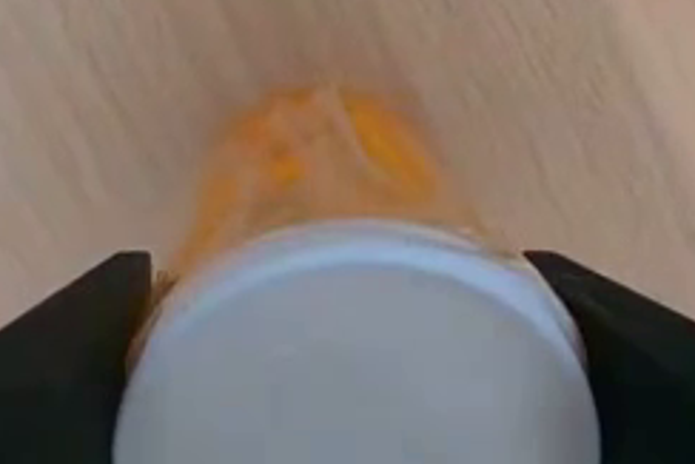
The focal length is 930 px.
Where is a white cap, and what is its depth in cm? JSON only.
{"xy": [357, 439], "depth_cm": 8.3}
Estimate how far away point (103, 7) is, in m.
0.15
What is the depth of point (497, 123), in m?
0.15
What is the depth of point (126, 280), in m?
0.10
